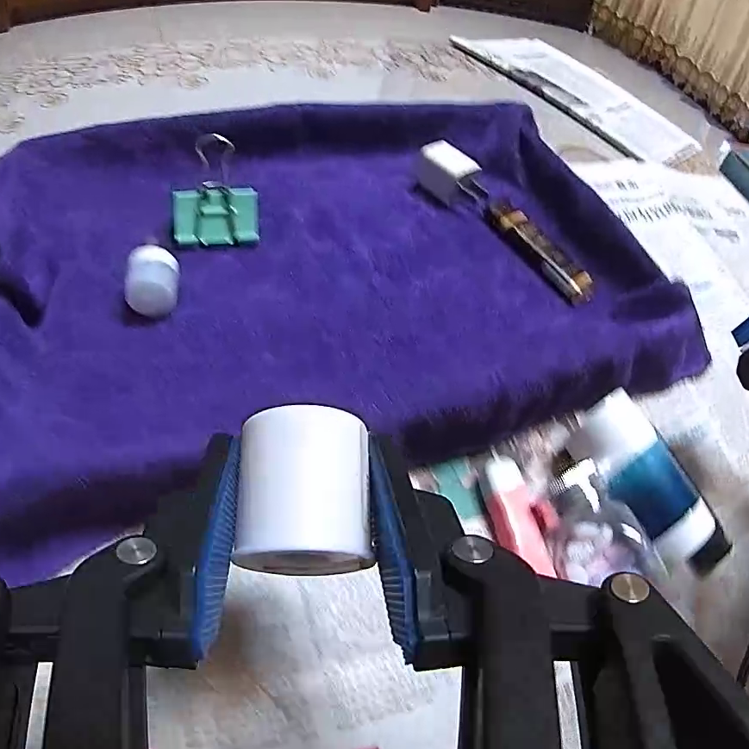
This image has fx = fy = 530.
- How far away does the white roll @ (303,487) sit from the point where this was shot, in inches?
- about 3.7in
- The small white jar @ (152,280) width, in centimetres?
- about 2.4cm
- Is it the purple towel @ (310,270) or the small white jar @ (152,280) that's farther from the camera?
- the purple towel
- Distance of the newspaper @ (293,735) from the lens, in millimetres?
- about 131mm
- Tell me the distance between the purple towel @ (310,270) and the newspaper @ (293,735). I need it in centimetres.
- about 20.2cm
